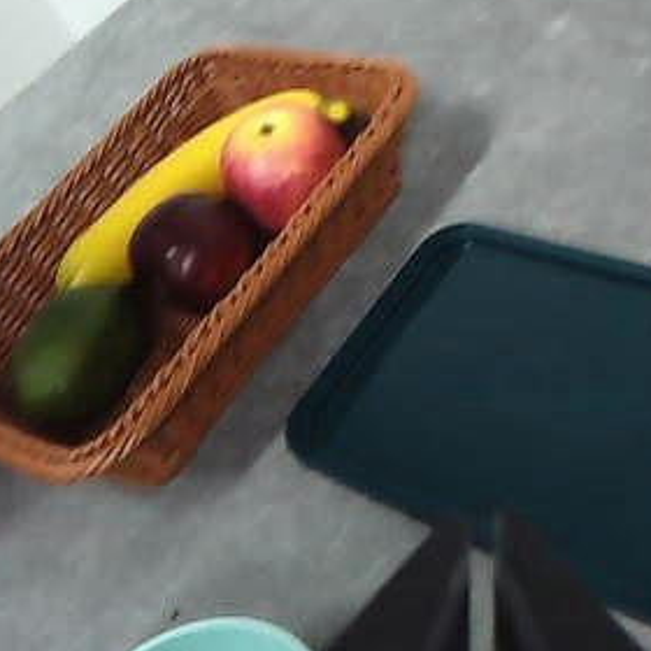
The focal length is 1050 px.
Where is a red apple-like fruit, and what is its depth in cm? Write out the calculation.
Location: (280, 149)
Opposite edges: (239, 202), (316, 108)
Apparent span = sqrt((316 - 239)^2 + (202 - 108)^2) = 122 px
Actual span ≈ 6.6 cm
Depth = focal length * actual span / apparent span = 1050 * 6.6 / 122 = 56.8 cm
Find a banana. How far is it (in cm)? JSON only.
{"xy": [94, 259], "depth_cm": 57.8}
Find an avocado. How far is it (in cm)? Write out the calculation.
Location: (82, 347)
Opposite edges: (71, 289), (87, 416)
Apparent span = sqrt((87 - 71)^2 + (416 - 289)^2) = 128 px
Actual span ≈ 6.9 cm
Depth = focal length * actual span / apparent span = 1050 * 6.9 / 128 = 56.6 cm
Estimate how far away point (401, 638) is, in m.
0.091
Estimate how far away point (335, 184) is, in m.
0.536
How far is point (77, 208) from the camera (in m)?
0.625
